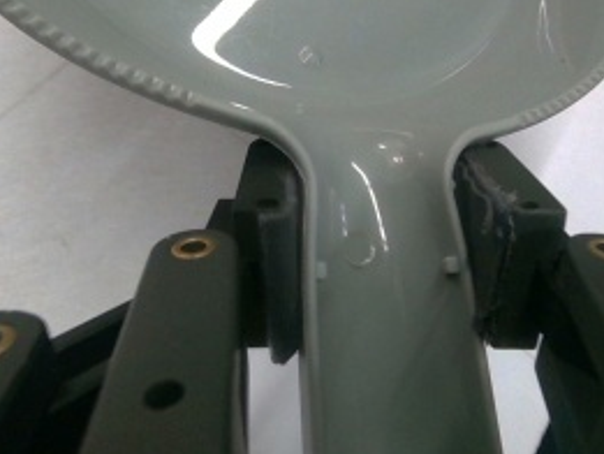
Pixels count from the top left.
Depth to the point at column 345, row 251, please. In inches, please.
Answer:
3.6in
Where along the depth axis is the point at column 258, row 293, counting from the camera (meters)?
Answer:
0.086m
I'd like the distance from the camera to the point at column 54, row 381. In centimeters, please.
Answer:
6.8cm
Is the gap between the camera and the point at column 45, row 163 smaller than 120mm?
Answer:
no
